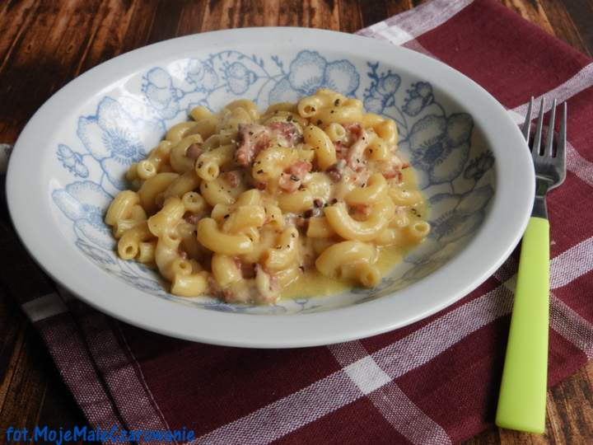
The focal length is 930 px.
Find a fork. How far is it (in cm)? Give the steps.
Location: (533, 288)
Edges: (518, 428), (555, 100)
Apparent size = √((555 - 518)² + (428 - 100)²) = 330 px
Actual size ≈ 13.2 cm
Depth = focal length × actual size / apparent size = 930 × 13.2 / 330 = 37.2 cm
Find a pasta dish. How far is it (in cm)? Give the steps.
Location: (270, 201)
Edges: (105, 218), (413, 186)
Apparent size = √((413 - 105)² + (218 - 186)²) = 310 px
Actual size ≈ 13.6 cm
Depth = focal length × actual size / apparent size = 930 × 13.6 / 310 = 40.8 cm
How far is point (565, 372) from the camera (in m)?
0.370
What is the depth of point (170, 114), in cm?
46.4
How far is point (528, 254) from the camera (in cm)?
39.7
